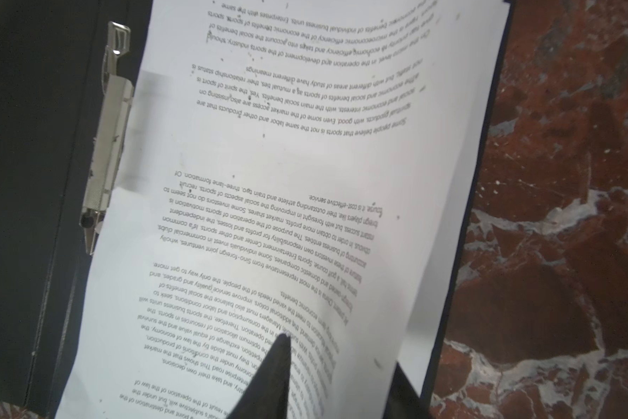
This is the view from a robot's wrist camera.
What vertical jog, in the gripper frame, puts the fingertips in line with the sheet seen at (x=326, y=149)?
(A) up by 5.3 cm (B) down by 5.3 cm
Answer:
(A) up by 5.3 cm
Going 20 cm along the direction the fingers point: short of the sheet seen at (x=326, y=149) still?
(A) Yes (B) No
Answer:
(B) No
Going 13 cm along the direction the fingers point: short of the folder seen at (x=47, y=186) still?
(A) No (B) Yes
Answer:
(A) No
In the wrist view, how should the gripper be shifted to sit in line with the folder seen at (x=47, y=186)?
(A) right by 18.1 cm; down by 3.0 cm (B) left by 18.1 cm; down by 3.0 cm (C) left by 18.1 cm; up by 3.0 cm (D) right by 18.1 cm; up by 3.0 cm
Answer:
(C) left by 18.1 cm; up by 3.0 cm
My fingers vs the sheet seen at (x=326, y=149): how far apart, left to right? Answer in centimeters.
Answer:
Right by 0.2 cm.
